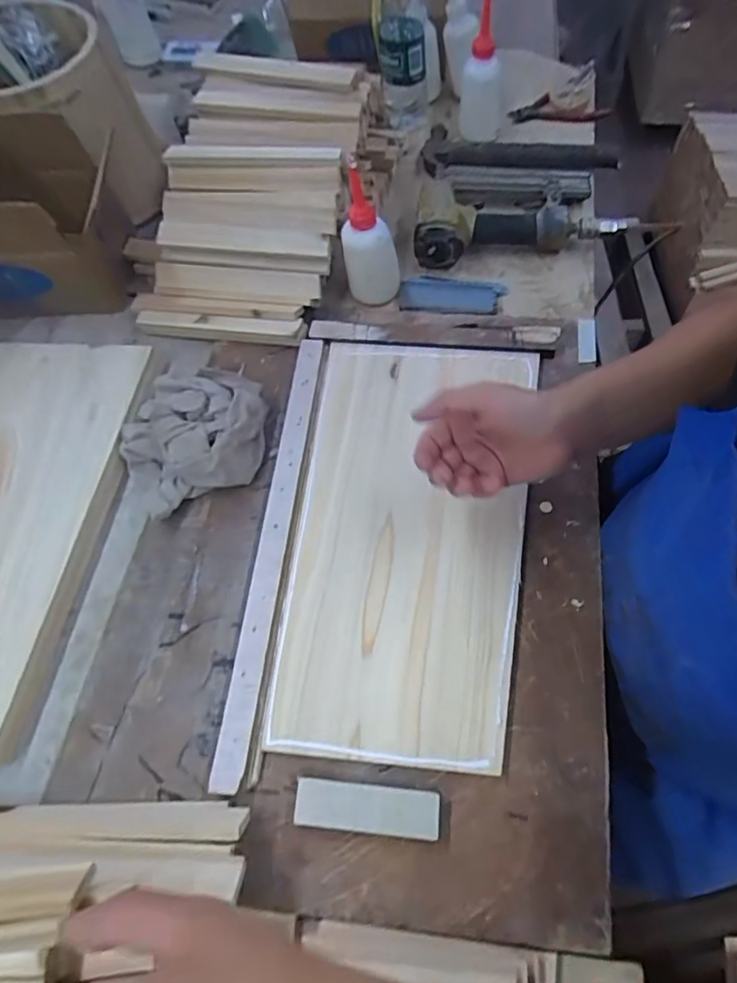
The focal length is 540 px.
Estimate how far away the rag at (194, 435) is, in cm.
55.6
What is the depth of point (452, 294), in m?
0.67
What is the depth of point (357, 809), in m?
0.41
